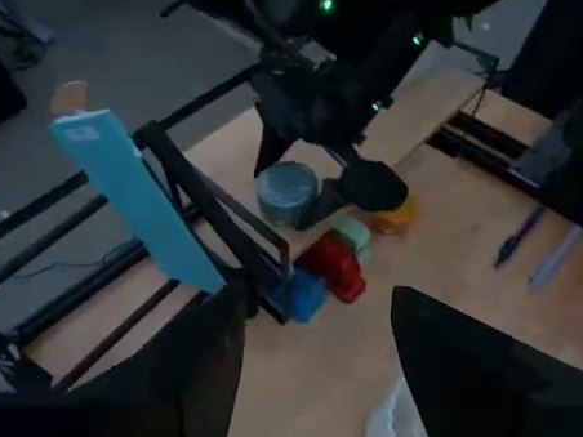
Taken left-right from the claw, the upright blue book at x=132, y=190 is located 0.149 m left.
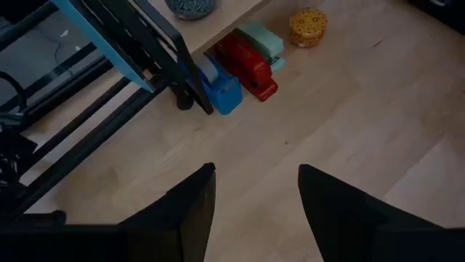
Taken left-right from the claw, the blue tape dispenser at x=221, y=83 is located 0.031 m left.
